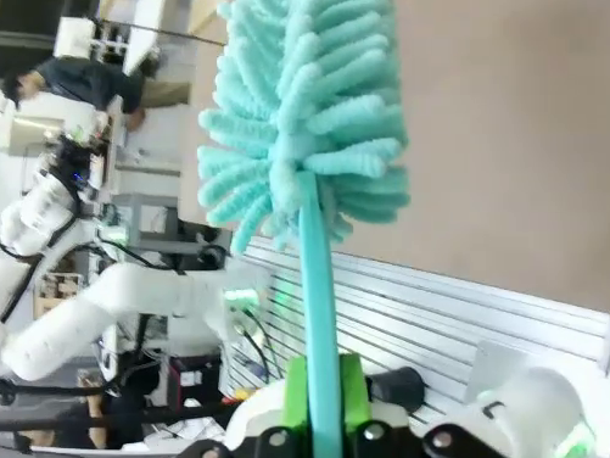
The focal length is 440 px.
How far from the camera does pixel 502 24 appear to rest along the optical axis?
16.51 inches

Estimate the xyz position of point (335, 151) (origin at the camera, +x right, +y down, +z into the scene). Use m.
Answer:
(0.010, -0.026, 0.148)

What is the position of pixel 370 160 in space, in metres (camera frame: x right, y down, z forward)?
(0.021, -0.022, 0.138)

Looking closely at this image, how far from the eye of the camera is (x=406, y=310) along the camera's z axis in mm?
672

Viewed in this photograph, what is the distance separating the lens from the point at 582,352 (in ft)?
1.420

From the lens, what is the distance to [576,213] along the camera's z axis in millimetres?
356

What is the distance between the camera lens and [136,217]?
90.64 inches

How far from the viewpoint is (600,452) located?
38.3 cm

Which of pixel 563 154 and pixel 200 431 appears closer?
pixel 563 154

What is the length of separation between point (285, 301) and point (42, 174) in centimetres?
68.4

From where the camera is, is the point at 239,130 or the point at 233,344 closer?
the point at 239,130

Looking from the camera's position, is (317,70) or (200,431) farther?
(200,431)

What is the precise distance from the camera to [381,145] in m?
0.140

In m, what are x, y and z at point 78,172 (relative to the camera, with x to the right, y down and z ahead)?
(-0.556, -0.149, 0.995)

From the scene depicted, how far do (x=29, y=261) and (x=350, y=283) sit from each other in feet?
2.450

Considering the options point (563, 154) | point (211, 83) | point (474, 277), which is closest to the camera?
point (563, 154)

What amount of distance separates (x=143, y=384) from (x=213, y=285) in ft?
5.815

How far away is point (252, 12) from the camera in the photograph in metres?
0.161

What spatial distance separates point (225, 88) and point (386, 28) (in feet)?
0.212

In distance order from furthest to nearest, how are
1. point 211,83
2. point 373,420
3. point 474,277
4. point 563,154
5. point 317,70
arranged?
point 211,83 → point 474,277 → point 563,154 → point 317,70 → point 373,420

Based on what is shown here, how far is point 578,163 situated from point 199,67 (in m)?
1.024

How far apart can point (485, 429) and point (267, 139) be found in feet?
1.162

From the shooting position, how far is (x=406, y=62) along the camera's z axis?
539 millimetres
